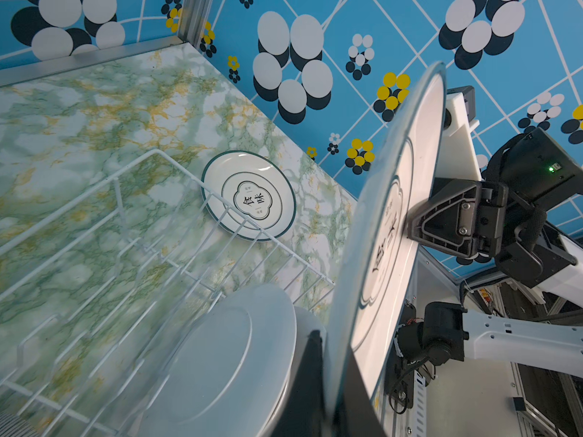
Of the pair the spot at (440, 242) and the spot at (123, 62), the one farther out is the spot at (123, 62).
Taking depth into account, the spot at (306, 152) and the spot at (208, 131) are 27.8 cm apart.
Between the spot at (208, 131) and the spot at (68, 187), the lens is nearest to the spot at (68, 187).
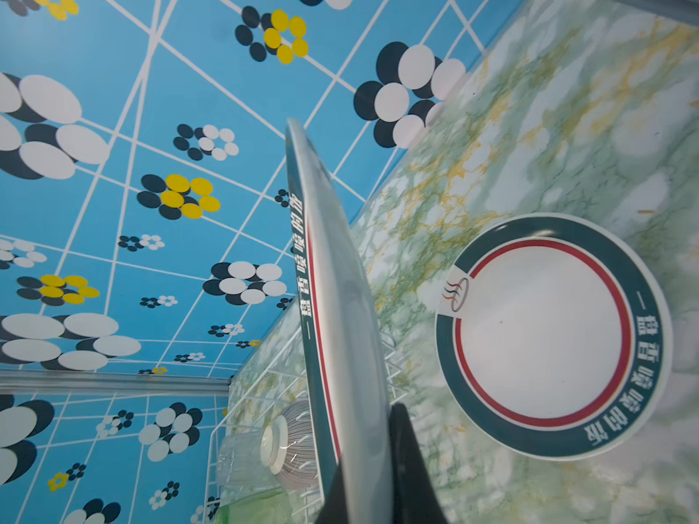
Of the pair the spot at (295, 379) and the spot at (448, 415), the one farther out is the spot at (295, 379).
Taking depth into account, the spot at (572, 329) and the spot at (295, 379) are 46.8 cm apart.
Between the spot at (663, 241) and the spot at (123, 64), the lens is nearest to the spot at (663, 241).
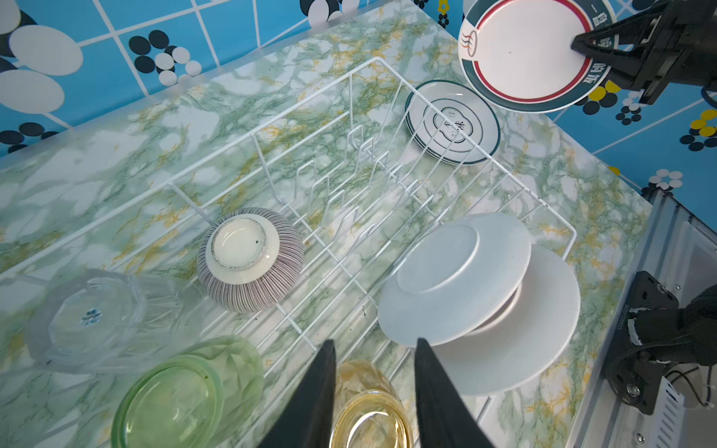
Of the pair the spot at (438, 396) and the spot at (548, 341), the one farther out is the spot at (548, 341).
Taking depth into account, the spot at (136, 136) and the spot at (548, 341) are 53.1 cm apart.
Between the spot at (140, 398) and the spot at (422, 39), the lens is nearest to the spot at (140, 398).
